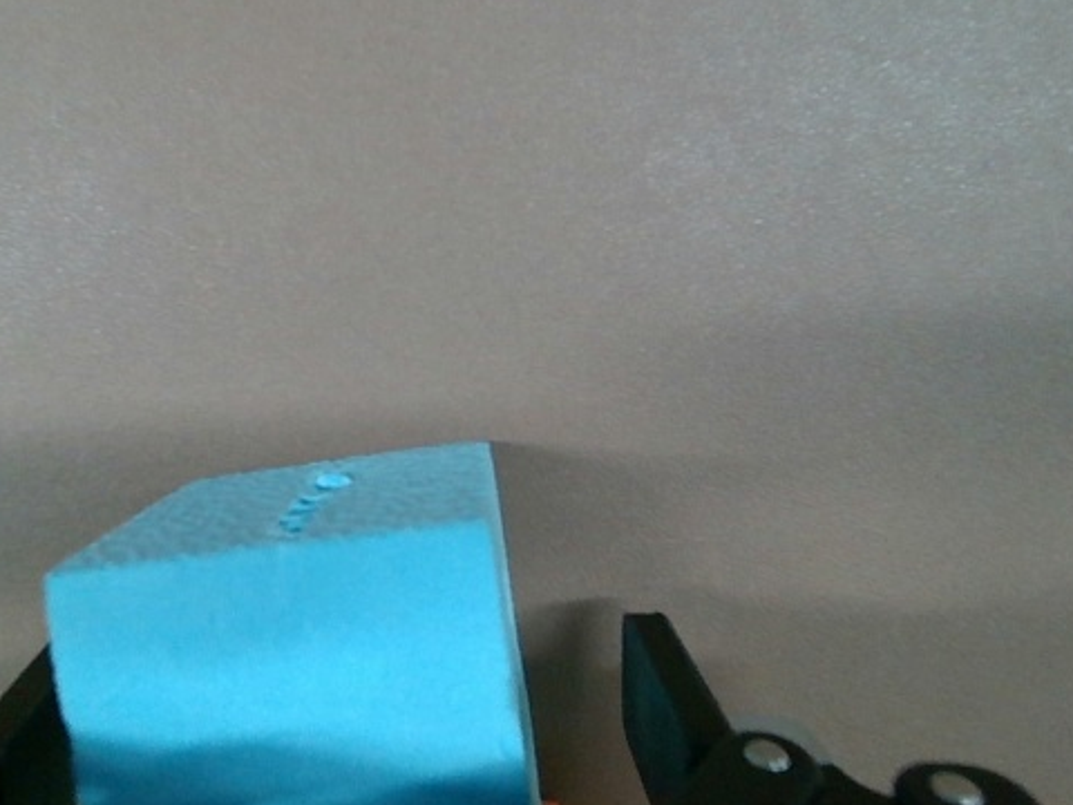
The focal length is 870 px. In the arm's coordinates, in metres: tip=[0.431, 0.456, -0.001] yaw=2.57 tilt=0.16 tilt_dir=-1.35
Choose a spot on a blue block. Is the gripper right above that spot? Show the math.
Blue block: at (285, 656)
Going straight down, the gripper lands at: (371, 629)
Gap right in the picture ≈ 0.002 m
Gap up in the picture ≈ 0.021 m (as if seen from straight overhead; perspective puts the point's pixel below the landing spot)
Picture right, in the arm's axes = (cos(yaw), sin(yaw)) = (cos(2.57), sin(2.57)) = (-0.841, 0.541)
Picture up, in the arm's axes = (-sin(yaw), cos(yaw)) = (-0.541, -0.841)
Move = gap right × picture right + gap up × picture up = 0.002 × (-0.841, 0.541) + 0.021 × (-0.541, -0.841) = (-0.013, -0.017) m
Goal = tip + move = (0.431, 0.456) + (-0.013, -0.017) = (0.418, 0.439) m
Length of the move = √((-0.013)² + (-0.017)²) = 0.021 m
Lined up (within 0.02 m)? 0.021 ≥ 0.02, so no
